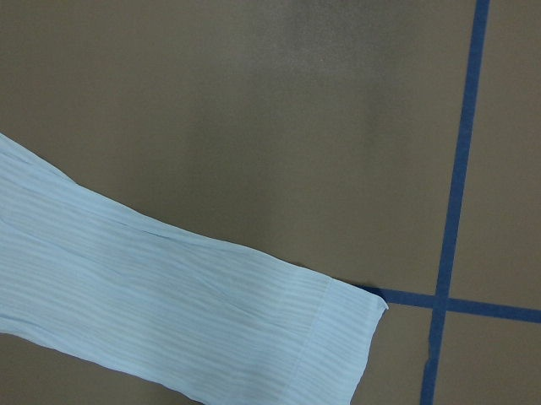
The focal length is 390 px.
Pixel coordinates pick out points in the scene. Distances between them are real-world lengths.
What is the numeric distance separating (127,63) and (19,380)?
0.851ft

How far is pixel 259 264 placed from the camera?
29.6cm

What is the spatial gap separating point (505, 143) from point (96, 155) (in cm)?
31.0

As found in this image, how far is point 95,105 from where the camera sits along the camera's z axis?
301 millimetres

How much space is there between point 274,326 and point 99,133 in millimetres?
200

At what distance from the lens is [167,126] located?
0.30 m

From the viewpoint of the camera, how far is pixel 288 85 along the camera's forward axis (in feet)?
0.97

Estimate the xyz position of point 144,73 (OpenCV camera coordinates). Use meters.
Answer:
(-0.098, -0.098, 0.300)

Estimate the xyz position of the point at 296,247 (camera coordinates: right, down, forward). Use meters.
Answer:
(0.019, 0.035, 0.297)

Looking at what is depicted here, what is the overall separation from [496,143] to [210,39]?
23.0cm

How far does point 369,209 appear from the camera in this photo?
0.967 feet

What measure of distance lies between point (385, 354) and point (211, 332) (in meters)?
0.13

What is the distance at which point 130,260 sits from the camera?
29.8cm

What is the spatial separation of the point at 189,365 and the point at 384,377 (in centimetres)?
14.8

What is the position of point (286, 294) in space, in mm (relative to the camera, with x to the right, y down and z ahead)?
(12, 70, 294)

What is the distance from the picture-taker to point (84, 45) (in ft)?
0.99

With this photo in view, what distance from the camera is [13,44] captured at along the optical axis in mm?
303

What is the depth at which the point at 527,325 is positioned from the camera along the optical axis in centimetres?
29.1
